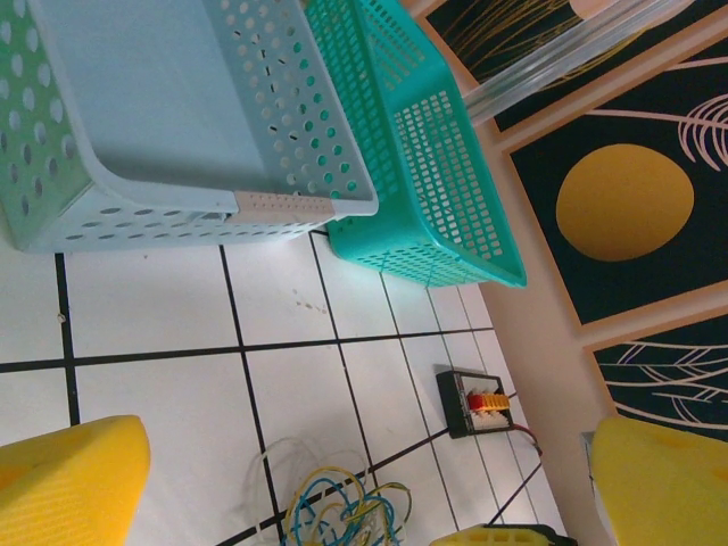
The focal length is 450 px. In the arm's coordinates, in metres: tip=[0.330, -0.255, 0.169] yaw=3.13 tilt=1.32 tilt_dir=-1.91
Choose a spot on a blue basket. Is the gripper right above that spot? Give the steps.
Blue basket: at (172, 115)
Spot straight below the gripper: (32, 530)
Error right in the picture ≈ -0.027 m, after correcting for the viewing angle (in raw pixels, the point is right of the landing spot)
Error up in the picture ≈ 0.246 m
Picture right, in the arm's axes = (cos(yaw), sin(yaw)) = (cos(3.13), sin(3.13)) = (-1.000, 0.012)
Picture up, in the arm's axes = (-sin(yaw), cos(yaw)) = (-0.012, -1.000)
Move = error right * picture right + error up * picture up = -0.027 * (-1.000, 0.012) + 0.246 * (-0.012, -1.000) = (0.024, -0.246) m
Target = tip + move = (0.330, -0.255) + (0.024, -0.246) = (0.354, -0.501) m
Distance to move = sqrt(0.024^2 + (-0.246)^2) = 0.247 m
Lined up (within 0.02 m)? 0.247 >= 0.02, so no
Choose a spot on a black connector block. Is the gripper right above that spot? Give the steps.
Black connector block: at (476, 405)
Spot straight below the gripper: (32, 530)
Error right in the picture ≈ 0.358 m
Error up in the picture ≈ 0.168 m
Picture right, in the arm's axes = (cos(yaw), sin(yaw)) = (cos(3.13), sin(3.13)) = (-1.000, 0.012)
Picture up, in the arm's axes = (-sin(yaw), cos(yaw)) = (-0.012, -1.000)
Move = error right * picture right + error up * picture up = 0.358 * (-1.000, 0.012) + 0.168 * (-0.012, -1.000) = (-0.360, -0.164) m
Target = tip + move = (0.330, -0.255) + (-0.360, -0.164) = (-0.030, -0.419) m
Distance to move = sqrt((-0.360)^2 + (-0.164)^2) = 0.396 m
Lined up (within 0.02 m)? 0.396 >= 0.02, so no
